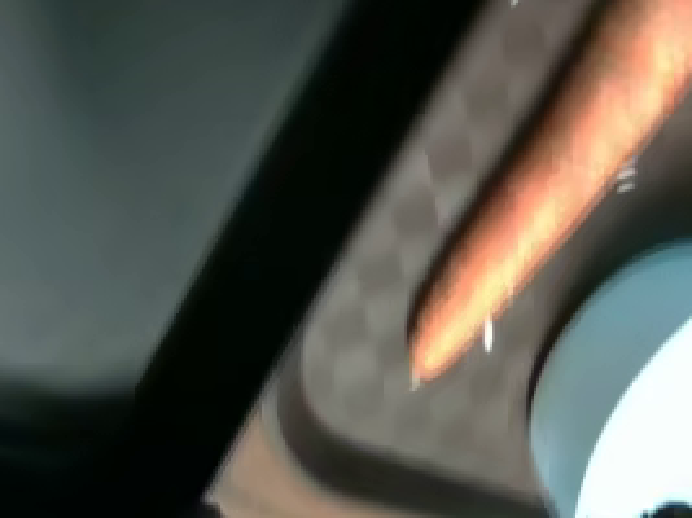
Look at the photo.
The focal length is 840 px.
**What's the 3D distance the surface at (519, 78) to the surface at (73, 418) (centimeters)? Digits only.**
13.8

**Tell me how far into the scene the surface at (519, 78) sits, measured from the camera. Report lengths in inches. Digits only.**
8.4

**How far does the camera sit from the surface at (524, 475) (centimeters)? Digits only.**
27.3

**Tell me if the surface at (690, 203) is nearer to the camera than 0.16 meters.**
No.

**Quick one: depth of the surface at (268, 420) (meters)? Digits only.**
0.223

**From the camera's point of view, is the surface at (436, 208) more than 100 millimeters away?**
Yes.

